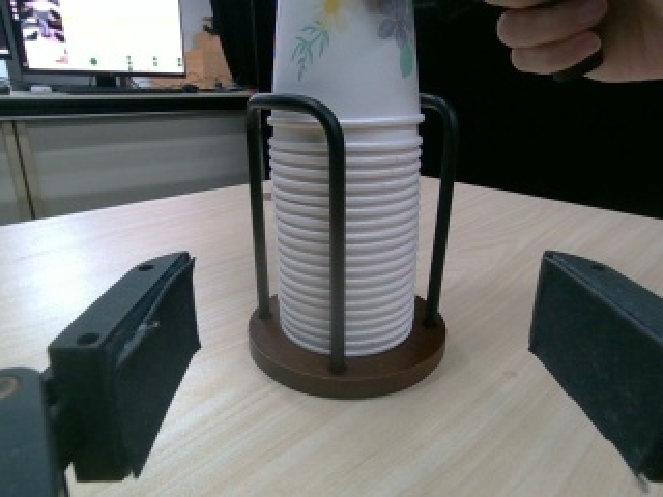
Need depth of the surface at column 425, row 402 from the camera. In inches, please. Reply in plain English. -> The surface at column 425, row 402 appears at a camera distance of 8.1 inches.
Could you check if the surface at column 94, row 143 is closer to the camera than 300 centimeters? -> yes
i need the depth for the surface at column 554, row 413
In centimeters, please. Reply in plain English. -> From the lens, the surface at column 554, row 413 is about 20.0 centimeters away.
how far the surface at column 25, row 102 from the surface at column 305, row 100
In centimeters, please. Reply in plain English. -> The estimated distance from the surface at column 305, row 100 to the surface at column 25, row 102 is 140.1 centimeters.
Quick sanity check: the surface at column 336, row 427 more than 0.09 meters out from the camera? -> yes
